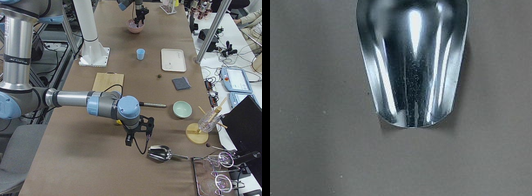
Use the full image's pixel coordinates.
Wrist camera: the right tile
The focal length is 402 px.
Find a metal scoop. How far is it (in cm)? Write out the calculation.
Position in the image: (414, 47)
Endpoints: (358, 31), (467, 31)
Apparent span = 467 - 358 = 109 px
Actual span: about 9.4 cm
Distance from the camera = focal length * actual span / apparent span = 402 * 9.4 / 109 = 34.7 cm
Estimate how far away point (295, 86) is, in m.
0.390
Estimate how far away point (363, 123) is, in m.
0.385
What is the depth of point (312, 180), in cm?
38.7
